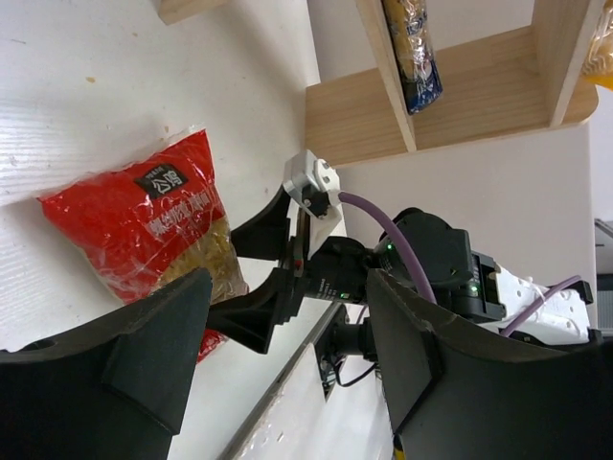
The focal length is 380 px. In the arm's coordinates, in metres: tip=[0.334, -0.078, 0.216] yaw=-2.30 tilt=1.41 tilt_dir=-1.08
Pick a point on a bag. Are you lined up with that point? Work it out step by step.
Bag: at (153, 220)
Spot straight below the gripper: (2, 304)
Gap right in the picture ≈ 0.073 m
Gap up in the picture ≈ 0.072 m
Picture right, in the arm's axes = (cos(yaw), sin(yaw)) = (cos(-2.30), sin(-2.30)) = (-0.666, -0.746)
Picture up, in the arm's axes = (-sin(yaw), cos(yaw)) = (0.746, -0.666)
Move = gap right * picture right + gap up * picture up = 0.073 * (-0.666, -0.746) + 0.072 * (0.746, -0.666) = (0.005, -0.102) m
Goal = tip + move = (0.334, -0.078) + (0.005, -0.102) = (0.339, -0.180) m
Length of the move = sqrt(0.005^2 + (-0.102)^2) = 0.102 m
Lined up (within 0.02 m)? 0.102 >= 0.02, so no
